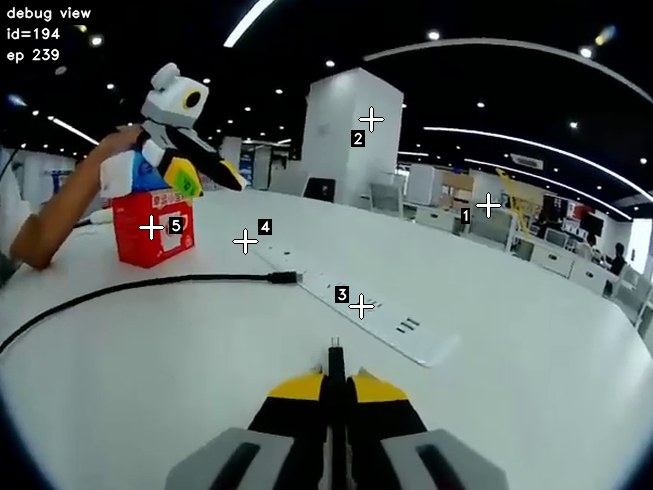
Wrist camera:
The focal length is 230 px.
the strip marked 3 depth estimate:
20.1 cm
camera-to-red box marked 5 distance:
22.0 cm
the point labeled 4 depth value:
35.4 cm
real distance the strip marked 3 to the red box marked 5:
25.9 cm
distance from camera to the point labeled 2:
262.8 cm
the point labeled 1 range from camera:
152.1 cm
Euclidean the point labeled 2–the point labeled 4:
288.2 cm
